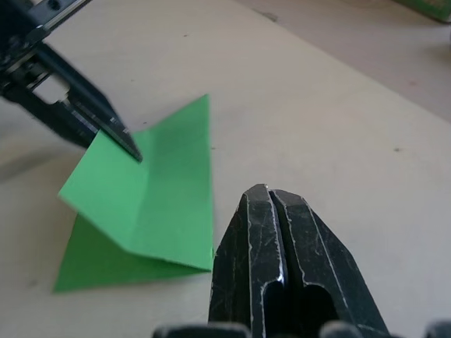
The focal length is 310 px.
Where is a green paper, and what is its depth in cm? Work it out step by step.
Location: (142, 228)
Edges: (60, 195), (211, 190)
Apparent size = √((211 - 60)² + (195 - 190)²) = 151 px
Real size ≈ 7.3 cm
Distance from the camera = focal length · real size / apparent size = 310 · 7.3 / 151 = 15.0 cm
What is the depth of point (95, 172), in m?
0.150
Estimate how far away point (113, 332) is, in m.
0.122
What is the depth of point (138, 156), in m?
0.180
